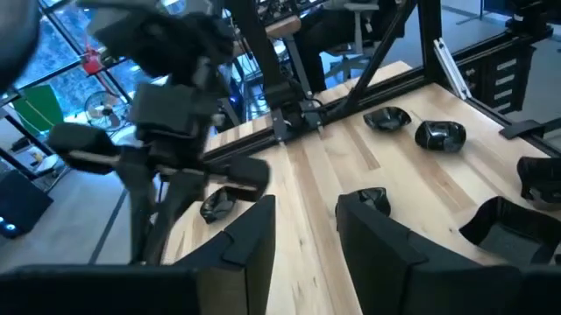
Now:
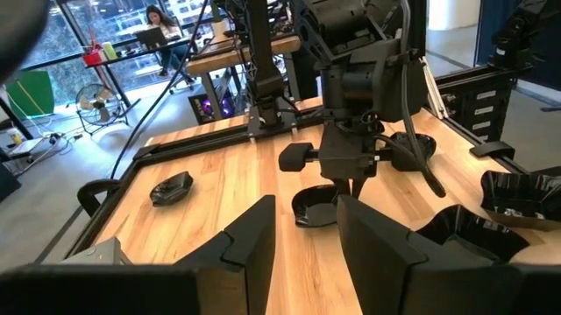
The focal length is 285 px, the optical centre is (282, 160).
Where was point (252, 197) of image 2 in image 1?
[296, 204]
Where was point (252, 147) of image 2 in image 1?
[282, 151]
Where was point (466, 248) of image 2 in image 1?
[511, 236]
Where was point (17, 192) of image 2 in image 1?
[52, 207]
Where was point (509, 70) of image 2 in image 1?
[529, 36]
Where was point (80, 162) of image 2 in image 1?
hidden
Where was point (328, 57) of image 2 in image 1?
moved
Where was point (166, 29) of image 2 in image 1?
hidden
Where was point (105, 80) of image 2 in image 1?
[107, 86]
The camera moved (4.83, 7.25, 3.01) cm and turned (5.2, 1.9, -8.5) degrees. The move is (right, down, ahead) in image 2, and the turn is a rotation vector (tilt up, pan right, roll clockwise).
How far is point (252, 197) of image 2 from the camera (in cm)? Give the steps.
In image 1: (296, 204)
Lens distortion: small
Without the rotation = (296, 204) rotated by (-5.2, -1.9, 8.5) degrees = (278, 232)
Parallax in y = 232 - 197 = 35 px
Pixels from centre = 232 - 160 = 72 px
Depth = (focal length · move down - pixels from centre · move ahead) / parallax = (285 · 7.25 - 72 · 3.01) / 35 = (2066.25 - 216.72) / 35 = 1849.53 / 35 = 52.8 cm
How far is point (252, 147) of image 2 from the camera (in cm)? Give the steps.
In image 1: (282, 151)
Lens distortion: small
Without the rotation = (282, 151) rotated by (-5.2, -1.9, 8.5) degrees = (272, 176)
Parallax in y = 176 - 147 = 29 px
Pixels from centre = 176 - 160 = 16 px
Depth = (focal length · move down - pixels from centre · move ahead) / parallax = (285 · 7.25 - 16 · 3.01) / 29 = (2066.25 - 48.16) / 29 = 2018.09 / 29 = 69.6 cm
